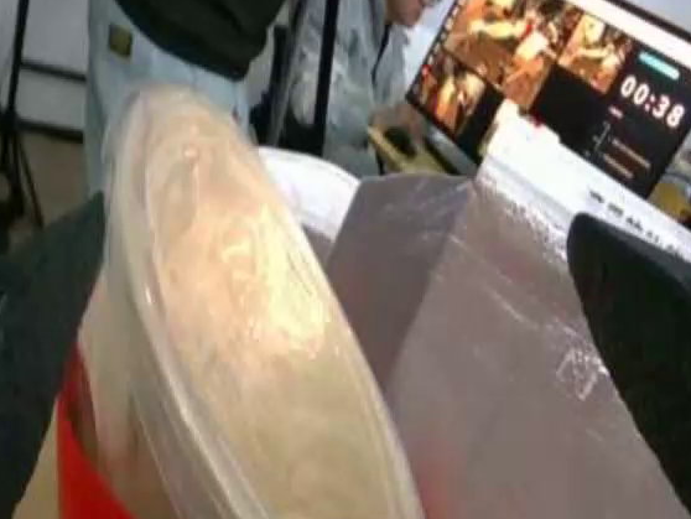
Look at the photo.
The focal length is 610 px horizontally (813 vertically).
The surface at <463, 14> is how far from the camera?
Maybe 1.61 meters.

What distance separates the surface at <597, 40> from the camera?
Somewhere near 1.32 meters.

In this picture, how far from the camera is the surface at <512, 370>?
Roughly 0.41 meters from the viewpoint.

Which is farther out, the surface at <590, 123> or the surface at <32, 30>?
The surface at <32, 30> is the more distant one.

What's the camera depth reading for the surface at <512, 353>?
Its depth is about 0.41 meters.

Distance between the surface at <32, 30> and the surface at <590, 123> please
About 2.09 meters apart.

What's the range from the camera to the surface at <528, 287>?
About 0.40 meters from the camera.

